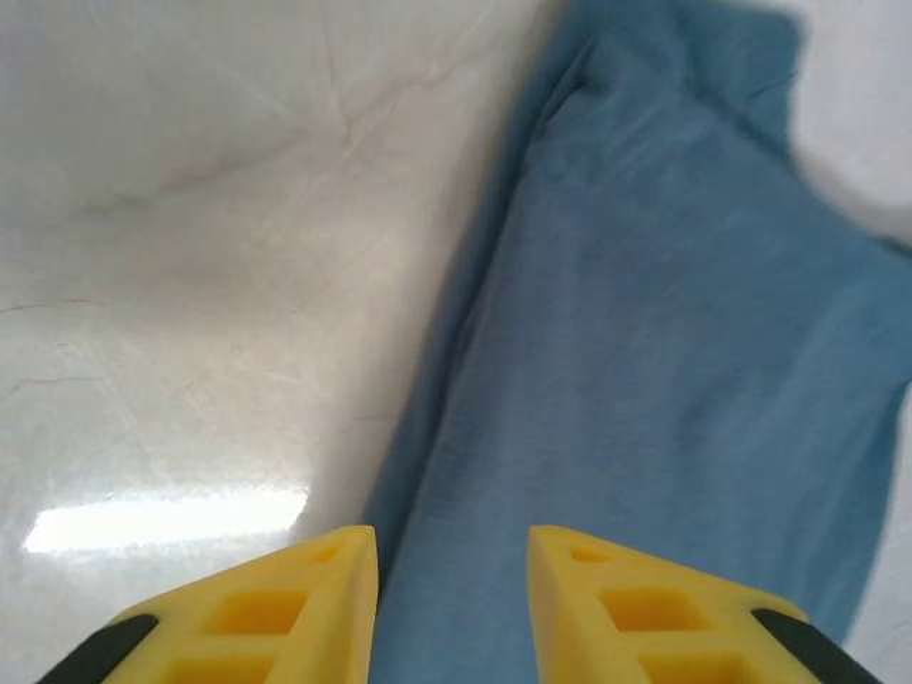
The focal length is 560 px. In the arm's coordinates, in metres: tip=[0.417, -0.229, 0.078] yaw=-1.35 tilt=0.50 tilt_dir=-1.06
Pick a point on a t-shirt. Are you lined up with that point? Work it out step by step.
T-shirt: pixel (670, 386)
Going straight down, the gripper lands at: (348, 426)
Error right in the picture ≈ 0.099 m
Error up in the picture ≈ -0.005 m, after correcting for the viewing angle (in raw pixels, the point is above the landing spot)
Picture right, in the arm's axes = (cos(yaw), sin(yaw)) = (cos(-1.35), sin(-1.35)) = (0.219, -0.976)
Picture up, in the arm's axes = (-sin(yaw), cos(yaw)) = (0.976, 0.219)
Move = error right · picture right + error up · picture up = 0.099 · (0.219, -0.976) + (-0.005) · (0.976, 0.219) = (0.017, -0.098) m
Goal = tip + move = (0.417, -0.229) + (0.017, -0.098) = (0.434, -0.327) m
Length of the move = √(0.017² + (-0.098)²) = 0.099 m
Lined up (within 0.02 m)? 0.099 ≥ 0.02, so no
